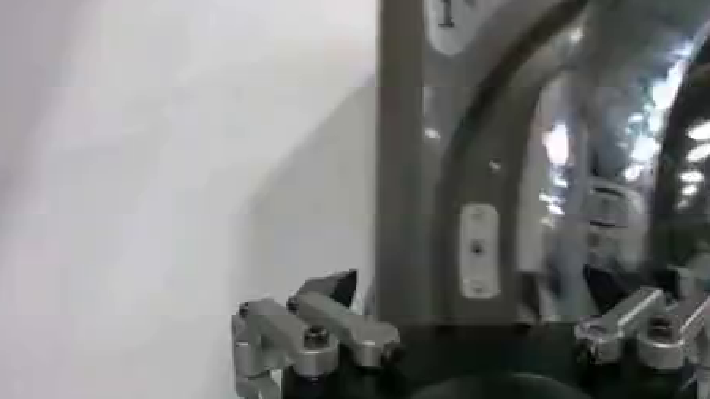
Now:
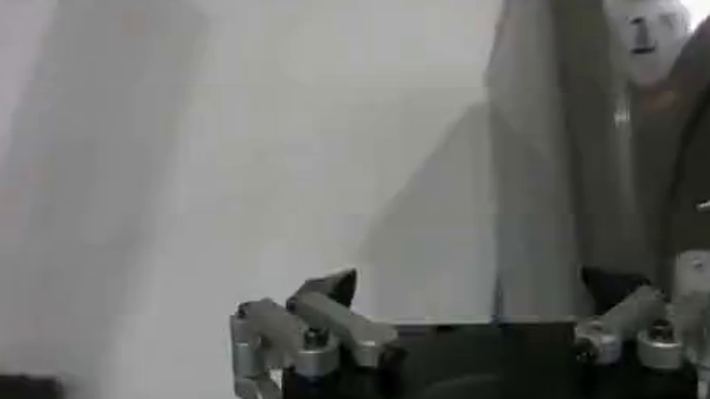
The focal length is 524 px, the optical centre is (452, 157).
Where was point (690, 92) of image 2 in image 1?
[483, 68]
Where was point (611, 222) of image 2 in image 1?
[403, 178]
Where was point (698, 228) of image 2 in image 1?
[481, 185]
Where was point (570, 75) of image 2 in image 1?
[386, 43]
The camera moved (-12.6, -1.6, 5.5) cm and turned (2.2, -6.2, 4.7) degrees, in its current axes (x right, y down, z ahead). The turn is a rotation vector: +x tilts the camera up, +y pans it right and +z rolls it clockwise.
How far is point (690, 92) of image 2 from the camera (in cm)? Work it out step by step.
Match in image 1: (483, 68)
Lens distortion: small
With the camera's turn undone = (483, 68) rotated by (-2.2, 6.2, -4.7) degrees = (533, 83)
Disparity in x = 533 - 690 = -157 px
Pixels from centre = 533 - 452 = 81 px
Depth = (focal length * move right - pixels from centre * move ahead) / disparity = (524 * (-12.6) - 81 * 5.5) / (-157) = (-6602.4 - 445.5) / (-157) = -7047.9 / (-157) = 44.9 cm
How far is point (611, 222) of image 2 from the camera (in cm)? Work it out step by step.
Match in image 1: (403, 178)
Lens distortion: small
With the camera's turn undone = (403, 178) rotated by (-2.2, 6.2, -4.7) degrees = (462, 200)
Disparity in x = 462 - 611 = -149 px
Pixels from centre = 462 - 452 = 10 px
Depth = (focal length * move right - pixels from centre * move ahead) / disparity = (524 * (-12.6) - 10 * 5.5) / (-149) = (-6602.4 - 55) / (-149) = -6657.4 / (-149) = 44.7 cm
